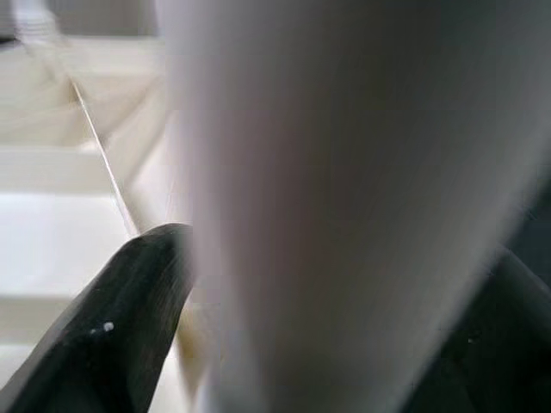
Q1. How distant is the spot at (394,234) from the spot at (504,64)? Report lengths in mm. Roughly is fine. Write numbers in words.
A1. Forty-one millimetres.

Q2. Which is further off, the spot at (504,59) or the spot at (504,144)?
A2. The spot at (504,144).

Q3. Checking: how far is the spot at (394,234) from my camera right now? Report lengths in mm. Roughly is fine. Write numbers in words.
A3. Sixty-seven millimetres.

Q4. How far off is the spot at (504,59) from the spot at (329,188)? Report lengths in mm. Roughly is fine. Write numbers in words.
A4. Forty-five millimetres.

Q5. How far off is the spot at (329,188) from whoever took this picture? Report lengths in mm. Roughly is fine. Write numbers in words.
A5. Sixty-two millimetres.

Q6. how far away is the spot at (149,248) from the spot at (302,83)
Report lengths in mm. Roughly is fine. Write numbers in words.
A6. Forty-six millimetres.

